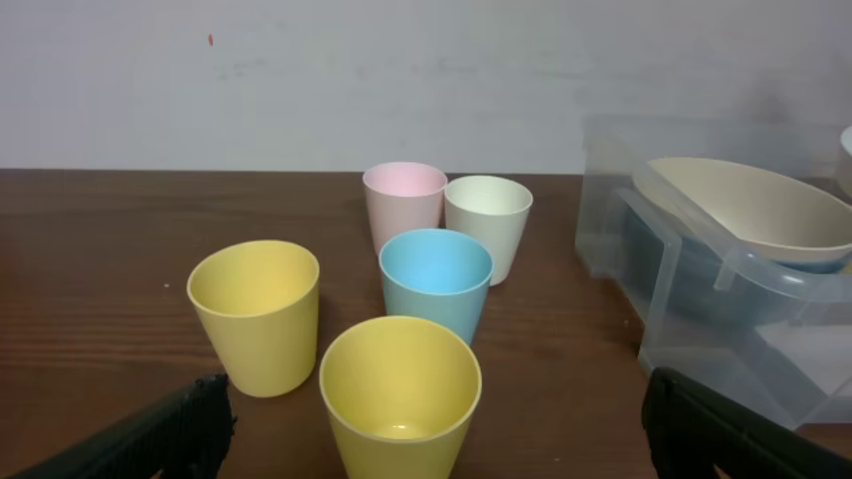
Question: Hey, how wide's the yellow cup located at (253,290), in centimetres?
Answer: I'd say 6.6 cm.

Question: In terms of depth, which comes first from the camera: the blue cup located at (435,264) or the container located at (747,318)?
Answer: The container is the nearer one.

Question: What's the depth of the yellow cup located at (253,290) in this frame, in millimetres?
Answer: Estimated at 294 mm.

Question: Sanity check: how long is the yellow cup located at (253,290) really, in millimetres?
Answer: It measures roughly 100 mm.

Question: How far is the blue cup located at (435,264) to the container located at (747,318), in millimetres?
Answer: Around 193 mm.

